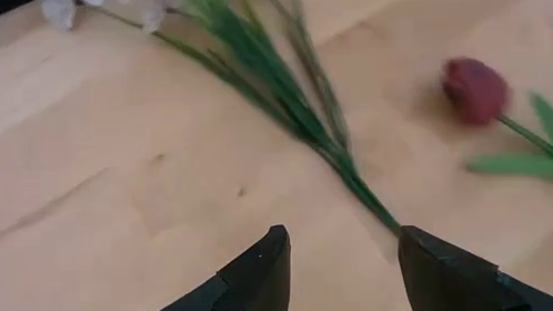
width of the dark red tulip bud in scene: 3.3 cm
